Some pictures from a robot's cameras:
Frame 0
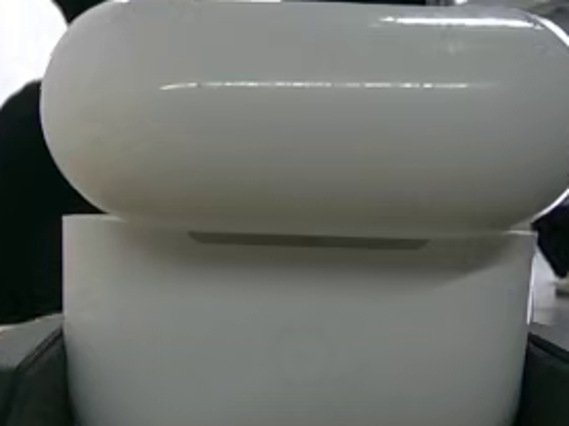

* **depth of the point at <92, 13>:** 0.08 m
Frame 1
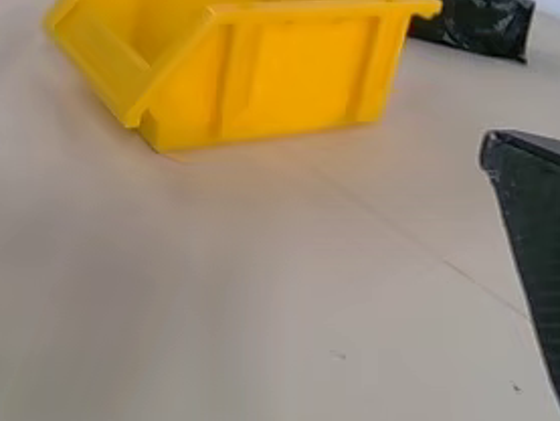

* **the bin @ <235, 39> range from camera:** 0.38 m
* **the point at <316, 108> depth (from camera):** 0.45 m
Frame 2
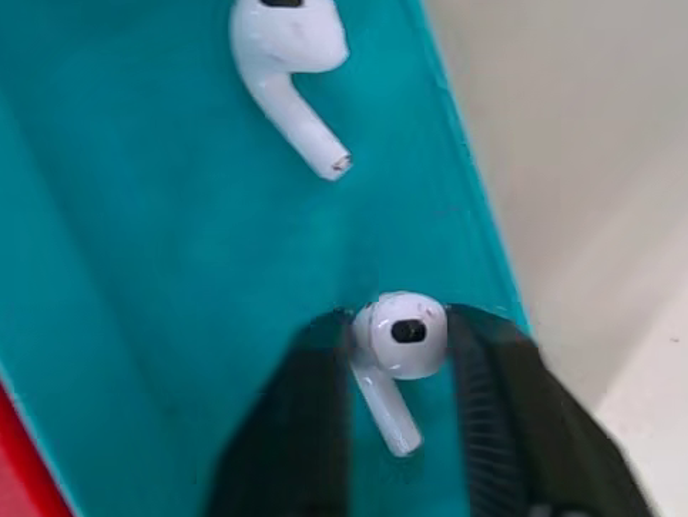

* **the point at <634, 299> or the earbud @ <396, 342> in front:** The earbud @ <396, 342>
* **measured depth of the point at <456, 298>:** 0.12 m
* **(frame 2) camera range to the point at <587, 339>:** 0.12 m
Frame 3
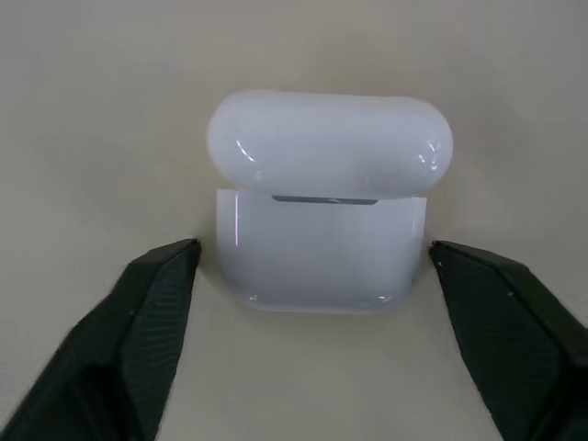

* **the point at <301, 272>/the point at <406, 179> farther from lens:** The point at <301, 272>
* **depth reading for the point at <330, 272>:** 0.09 m
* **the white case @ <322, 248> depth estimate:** 0.09 m
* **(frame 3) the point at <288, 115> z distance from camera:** 0.07 m
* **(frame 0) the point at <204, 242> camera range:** 0.08 m
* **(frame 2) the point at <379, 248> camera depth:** 0.12 m
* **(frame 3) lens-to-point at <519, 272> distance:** 0.07 m
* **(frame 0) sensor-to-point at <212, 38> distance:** 0.08 m
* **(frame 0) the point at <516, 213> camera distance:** 0.08 m
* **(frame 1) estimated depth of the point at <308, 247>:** 0.36 m
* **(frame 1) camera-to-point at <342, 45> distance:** 0.43 m
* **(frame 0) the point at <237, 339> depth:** 0.08 m
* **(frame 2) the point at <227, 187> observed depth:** 0.11 m
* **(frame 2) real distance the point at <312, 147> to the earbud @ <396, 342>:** 0.04 m
